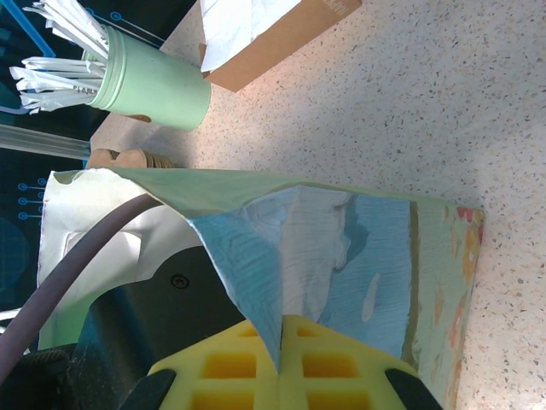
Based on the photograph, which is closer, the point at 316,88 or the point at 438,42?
the point at 438,42

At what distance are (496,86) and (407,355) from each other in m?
0.23

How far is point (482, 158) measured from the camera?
26.9 cm

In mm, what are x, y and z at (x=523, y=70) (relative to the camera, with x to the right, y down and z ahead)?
(192, -106, 255)

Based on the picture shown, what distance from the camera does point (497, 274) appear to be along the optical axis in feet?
0.84

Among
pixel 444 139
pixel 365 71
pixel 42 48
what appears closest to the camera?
pixel 444 139

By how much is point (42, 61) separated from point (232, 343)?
53.8 cm

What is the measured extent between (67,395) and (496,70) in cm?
35.1

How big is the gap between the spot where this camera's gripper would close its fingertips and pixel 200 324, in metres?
0.03

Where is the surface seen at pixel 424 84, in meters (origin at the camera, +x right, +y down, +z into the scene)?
(0.138, -0.114, 0.305)

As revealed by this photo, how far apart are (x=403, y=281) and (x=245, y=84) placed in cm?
38.6

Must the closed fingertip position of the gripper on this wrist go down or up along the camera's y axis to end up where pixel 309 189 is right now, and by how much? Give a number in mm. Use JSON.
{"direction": "up", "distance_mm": 41}

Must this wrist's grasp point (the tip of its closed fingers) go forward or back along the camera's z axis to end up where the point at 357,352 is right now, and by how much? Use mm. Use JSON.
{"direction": "back", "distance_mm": 24}

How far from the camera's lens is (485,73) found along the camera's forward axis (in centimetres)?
27.2

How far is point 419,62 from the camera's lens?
30.9cm

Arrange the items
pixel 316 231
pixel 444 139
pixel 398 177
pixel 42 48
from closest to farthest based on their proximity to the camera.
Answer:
pixel 316 231 < pixel 444 139 < pixel 398 177 < pixel 42 48

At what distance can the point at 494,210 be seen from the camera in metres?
0.26

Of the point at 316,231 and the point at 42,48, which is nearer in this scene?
the point at 316,231

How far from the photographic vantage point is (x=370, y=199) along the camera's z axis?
13.9 cm

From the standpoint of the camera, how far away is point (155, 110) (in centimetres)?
48.1

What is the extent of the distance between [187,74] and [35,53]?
13.90 inches

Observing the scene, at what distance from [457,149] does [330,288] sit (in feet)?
0.73

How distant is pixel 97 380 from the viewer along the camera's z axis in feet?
0.33

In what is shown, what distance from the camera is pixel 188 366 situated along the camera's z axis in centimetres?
6.5

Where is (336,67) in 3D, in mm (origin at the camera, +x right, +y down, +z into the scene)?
(69, -156, 369)

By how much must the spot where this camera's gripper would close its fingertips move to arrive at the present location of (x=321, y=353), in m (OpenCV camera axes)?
(0.009, -0.004, -0.023)

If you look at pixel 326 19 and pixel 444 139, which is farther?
pixel 326 19
